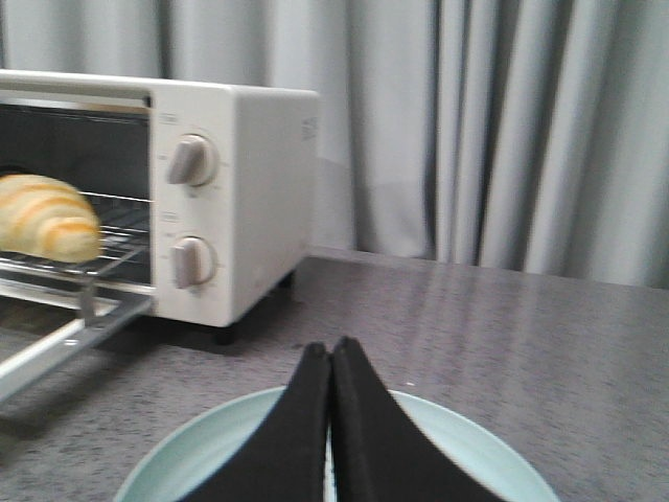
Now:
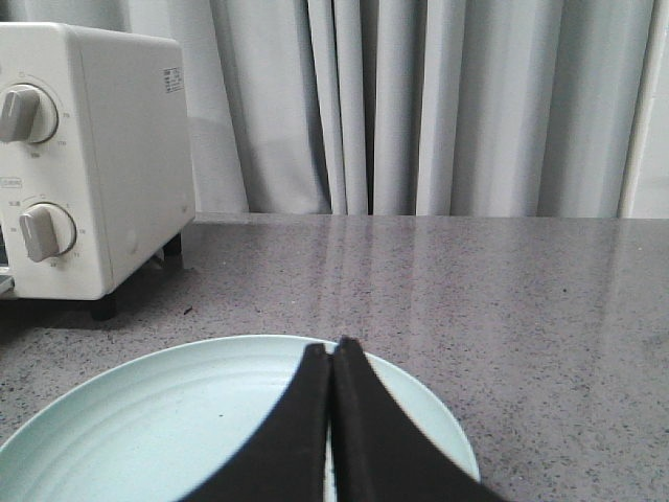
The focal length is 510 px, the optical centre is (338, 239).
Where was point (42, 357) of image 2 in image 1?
[170, 374]
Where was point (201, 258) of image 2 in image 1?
[311, 293]
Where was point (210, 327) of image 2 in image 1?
hidden
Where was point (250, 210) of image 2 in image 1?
[357, 248]
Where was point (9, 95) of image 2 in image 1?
[181, 145]
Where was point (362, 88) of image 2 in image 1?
[482, 141]
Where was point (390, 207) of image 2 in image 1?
[499, 260]
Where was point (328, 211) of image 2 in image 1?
[434, 257]
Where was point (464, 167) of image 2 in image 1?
[583, 228]
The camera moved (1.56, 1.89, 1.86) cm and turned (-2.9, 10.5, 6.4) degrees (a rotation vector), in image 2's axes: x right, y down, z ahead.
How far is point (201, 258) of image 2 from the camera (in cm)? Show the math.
Same point in image 1: (311, 293)
Lens distortion: small
Corrected for the turn = (311, 293) rotated by (2.9, -10.5, -6.4) degrees = (221, 276)
Parallax in x = 221 − 201 = 20 px
Pixels from centre = 221 − 338 = -117 px
Depth = (focal length × move right − pixels from centre × move ahead) / parallax = (510 × 1.56 − (-117) × 1.86) / 20 = (795.6 − (-217.62)) / 20 = 1013.22 / 20 = 50.7 cm
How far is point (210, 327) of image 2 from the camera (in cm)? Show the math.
Same point in image 1: hidden, so can't triangulate
Depth by eye ≈ 37.4 cm
